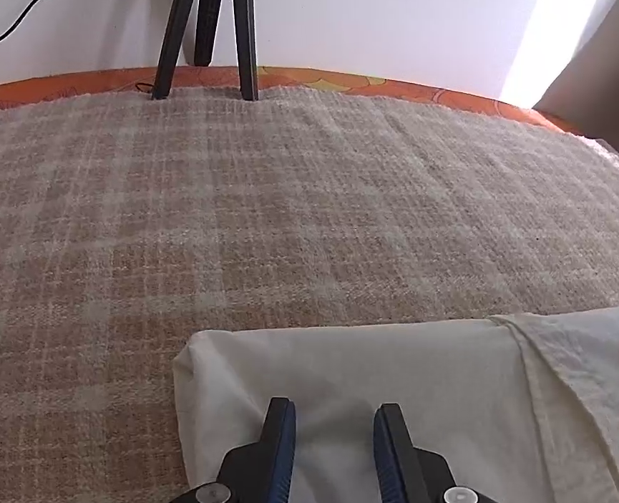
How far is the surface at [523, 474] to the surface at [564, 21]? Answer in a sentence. It comes to 561 mm.
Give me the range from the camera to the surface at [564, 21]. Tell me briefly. Maybe 447 mm.
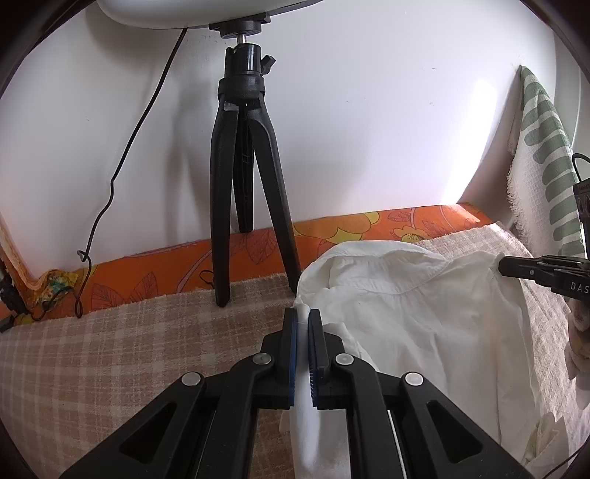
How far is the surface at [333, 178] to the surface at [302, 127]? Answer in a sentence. It comes to 80 mm.
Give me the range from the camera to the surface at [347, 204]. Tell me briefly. Maybe 304 mm.
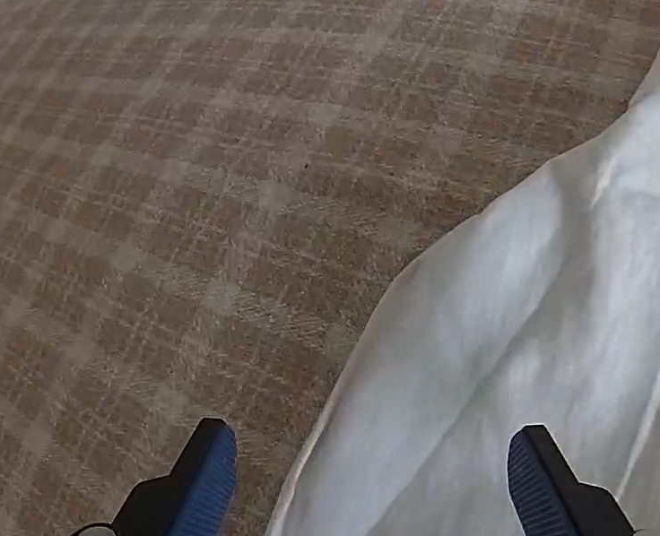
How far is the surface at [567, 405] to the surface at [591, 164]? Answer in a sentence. It comes to 64 mm.
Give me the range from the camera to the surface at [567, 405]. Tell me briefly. Maybe 125 mm.
